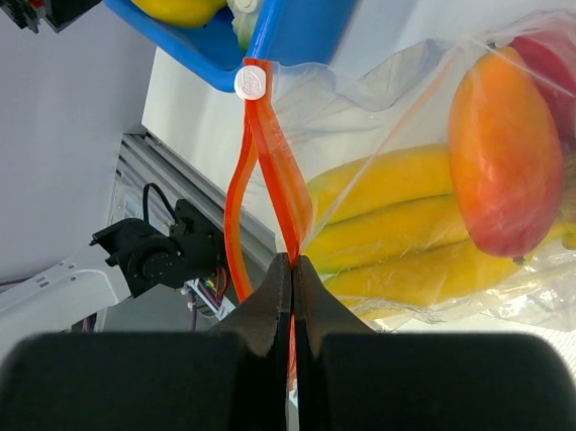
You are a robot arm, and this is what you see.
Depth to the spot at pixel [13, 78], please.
It's roughly 21.9 inches from the lens.

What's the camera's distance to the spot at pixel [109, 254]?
That's 16.6 inches.

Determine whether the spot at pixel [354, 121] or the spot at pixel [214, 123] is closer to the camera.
It looks like the spot at pixel [354, 121] is nearer.

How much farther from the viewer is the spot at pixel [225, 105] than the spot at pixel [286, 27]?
Looks like 8.0 inches.

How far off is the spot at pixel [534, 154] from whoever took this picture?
Somewhere near 8.2 inches.

